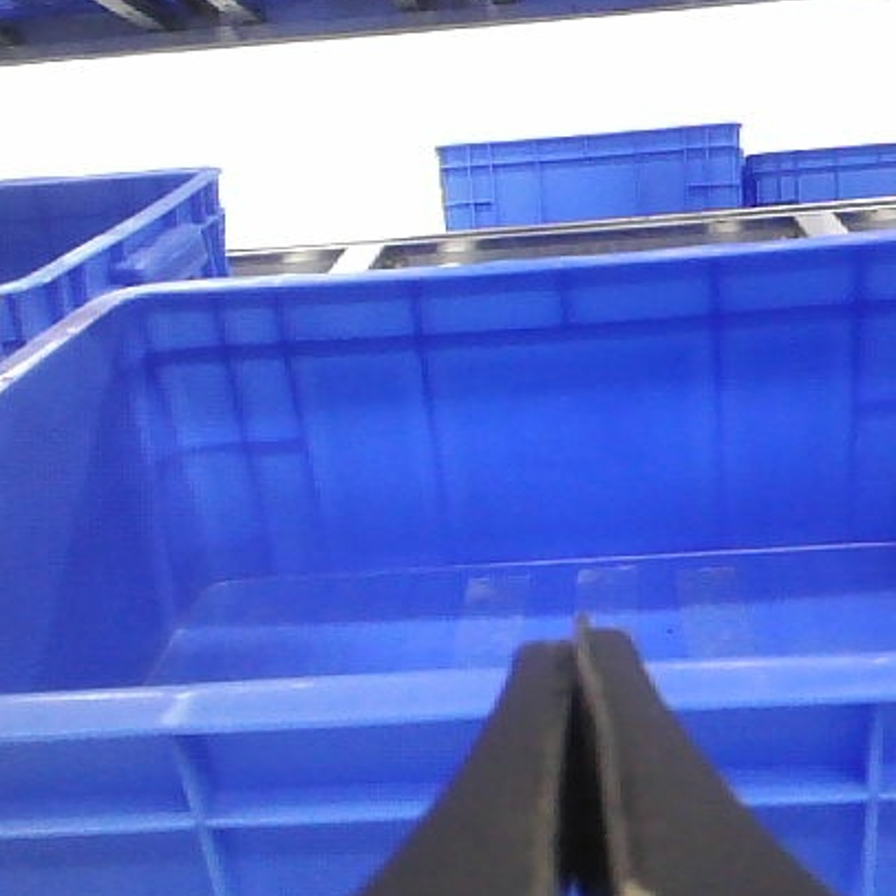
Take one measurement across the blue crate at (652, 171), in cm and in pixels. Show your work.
Real size: about 42.8 cm
Opposite edges: (443, 188), (740, 165)
Size in pixels = sqrt((740 - 443)^2 + (188 - 165)^2) = 298 px
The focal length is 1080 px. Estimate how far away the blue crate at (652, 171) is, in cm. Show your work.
Distance from the camera = focal length * real size / size in pixels = 1080 * 42.8 / 298 = 155.1 cm
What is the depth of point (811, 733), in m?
0.22
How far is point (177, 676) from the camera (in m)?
0.50
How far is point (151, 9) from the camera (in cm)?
204.8
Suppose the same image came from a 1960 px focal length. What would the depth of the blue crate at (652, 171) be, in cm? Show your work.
Distance from the camera = focal length * real size / size in pixels = 1960 * 42.8 / 298 = 281.5 cm
